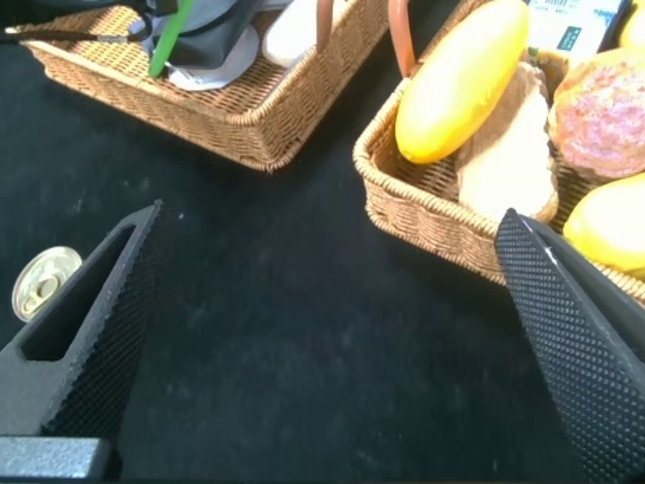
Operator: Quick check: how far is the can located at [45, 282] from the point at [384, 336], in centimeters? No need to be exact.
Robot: 27cm
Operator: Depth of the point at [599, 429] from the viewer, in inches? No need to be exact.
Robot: 3in
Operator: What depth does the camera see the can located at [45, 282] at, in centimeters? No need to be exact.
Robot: 35cm
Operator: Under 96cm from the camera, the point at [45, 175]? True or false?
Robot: true
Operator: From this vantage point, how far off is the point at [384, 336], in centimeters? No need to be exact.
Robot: 31cm
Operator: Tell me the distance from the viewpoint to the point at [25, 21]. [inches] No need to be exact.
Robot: 10in
